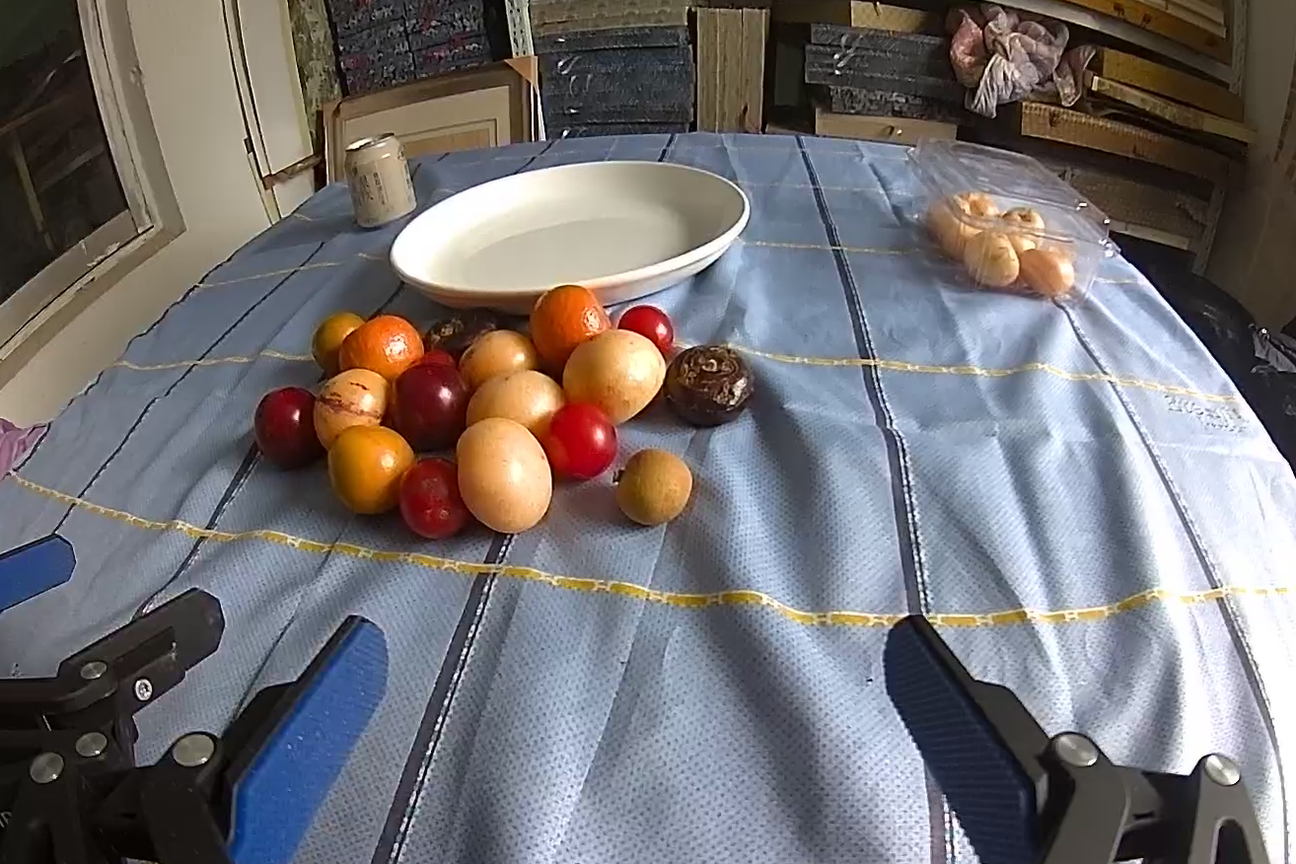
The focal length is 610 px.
Q1. For my lab report, what is the width of the small tan longan-like fruit?
A. 0.7 centimeters B. 2.9 centimeters C. 1.4 centimeters
A1. B

Q2. Camera distance of the small tan longan-like fruit?
A. 34.8 centimeters B. 22.7 centimeters C. 14.9 centimeters D. 53.2 centimeters
A2. B

